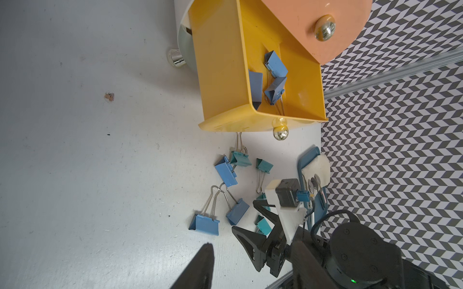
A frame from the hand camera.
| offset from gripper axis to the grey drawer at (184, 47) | left 7.5cm, up 10.9cm |
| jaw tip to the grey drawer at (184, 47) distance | 22.0cm |
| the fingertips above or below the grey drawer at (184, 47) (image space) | below |
